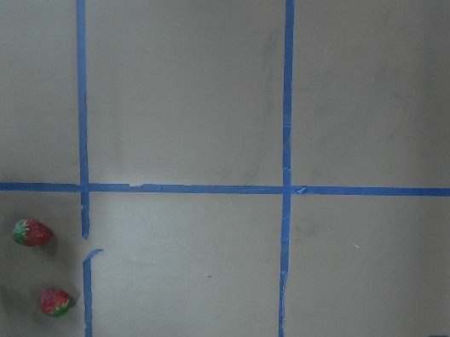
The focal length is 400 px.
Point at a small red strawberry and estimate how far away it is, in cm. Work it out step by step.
Position in the image: (31, 233)
Opposite edges: (32, 219), (32, 246)
Size in the image = 246 - 219 = 27 px
Actual size: about 3.1 cm
Depth = focal length * actual size / size in the image = 400 * 3.1 / 27 = 45.9 cm
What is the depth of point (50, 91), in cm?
46.6
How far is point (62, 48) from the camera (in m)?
0.461
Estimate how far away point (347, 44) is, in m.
0.463
